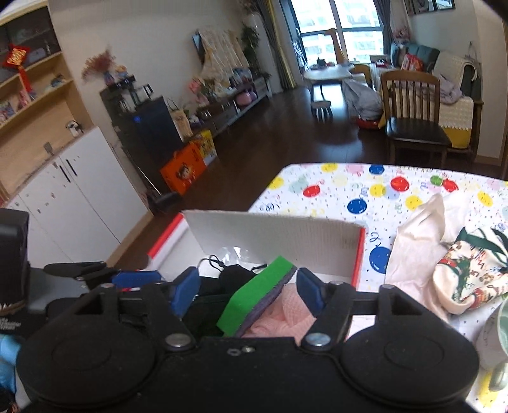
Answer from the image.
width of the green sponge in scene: 3.3 centimeters
